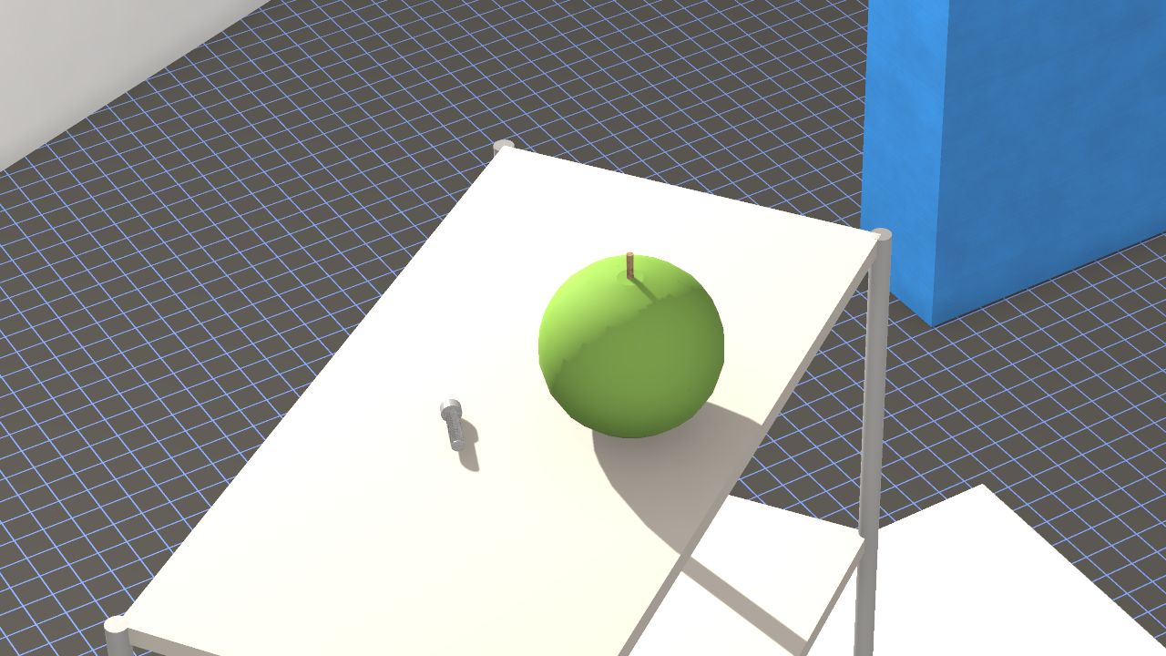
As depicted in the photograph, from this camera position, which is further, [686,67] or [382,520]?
[686,67]

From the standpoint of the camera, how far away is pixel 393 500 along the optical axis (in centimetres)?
112.8

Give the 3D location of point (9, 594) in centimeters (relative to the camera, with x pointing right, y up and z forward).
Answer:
(-58.8, -27.3, 330.6)

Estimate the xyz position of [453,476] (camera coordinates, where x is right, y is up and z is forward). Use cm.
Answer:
(-4.6, -5.3, 113.7)

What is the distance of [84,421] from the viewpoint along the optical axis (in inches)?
138.82

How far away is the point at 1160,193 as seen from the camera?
146.20 inches

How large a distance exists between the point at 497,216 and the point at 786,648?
20.7cm

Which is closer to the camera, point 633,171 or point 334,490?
point 334,490

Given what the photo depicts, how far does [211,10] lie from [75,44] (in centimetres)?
24.4

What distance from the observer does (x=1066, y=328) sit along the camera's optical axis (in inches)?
142.46

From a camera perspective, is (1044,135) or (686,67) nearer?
(1044,135)

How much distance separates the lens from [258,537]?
3.656ft

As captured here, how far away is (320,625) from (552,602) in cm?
7.8

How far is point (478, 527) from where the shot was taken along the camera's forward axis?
1.116 meters

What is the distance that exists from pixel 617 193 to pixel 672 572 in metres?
0.222

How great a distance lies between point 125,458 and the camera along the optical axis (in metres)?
3.474

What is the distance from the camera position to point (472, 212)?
1.264m
